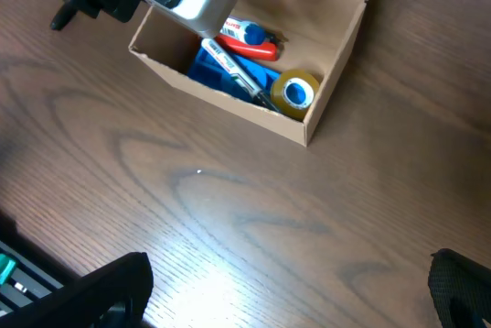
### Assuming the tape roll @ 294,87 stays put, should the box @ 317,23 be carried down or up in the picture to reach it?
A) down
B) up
A

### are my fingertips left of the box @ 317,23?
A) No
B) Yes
B

